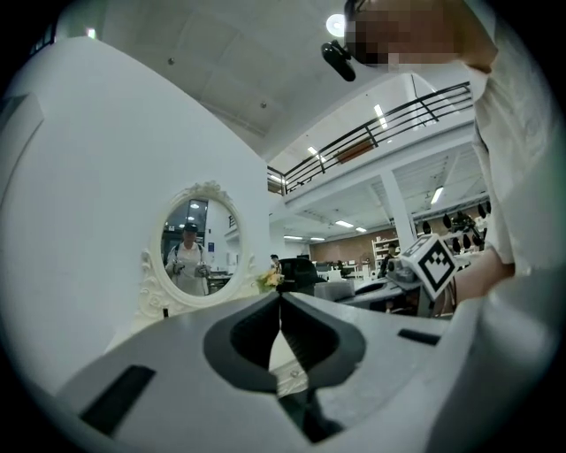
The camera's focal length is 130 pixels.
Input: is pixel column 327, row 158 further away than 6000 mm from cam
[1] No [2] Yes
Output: 1
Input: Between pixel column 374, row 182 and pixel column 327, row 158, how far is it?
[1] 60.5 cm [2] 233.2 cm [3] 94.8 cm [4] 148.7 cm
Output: 4
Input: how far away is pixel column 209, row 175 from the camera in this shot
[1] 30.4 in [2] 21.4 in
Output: 1
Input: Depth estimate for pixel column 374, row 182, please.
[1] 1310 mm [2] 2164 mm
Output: 2
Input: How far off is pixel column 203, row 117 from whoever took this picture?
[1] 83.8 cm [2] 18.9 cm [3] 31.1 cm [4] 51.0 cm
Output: 1
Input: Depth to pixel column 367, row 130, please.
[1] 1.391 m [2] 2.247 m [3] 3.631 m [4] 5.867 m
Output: 2
